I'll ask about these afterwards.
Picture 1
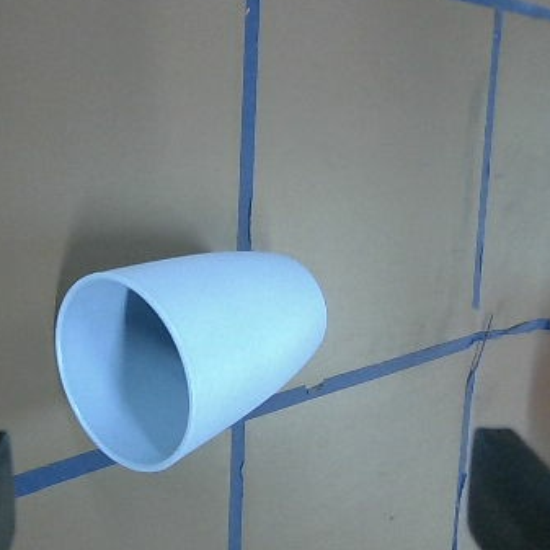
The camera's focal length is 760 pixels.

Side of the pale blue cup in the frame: left.
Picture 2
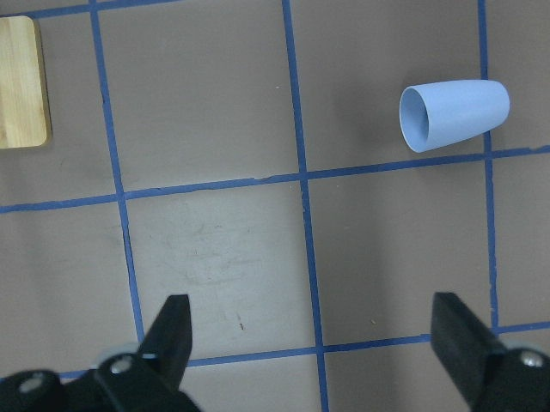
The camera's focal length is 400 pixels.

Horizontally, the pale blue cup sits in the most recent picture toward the right.
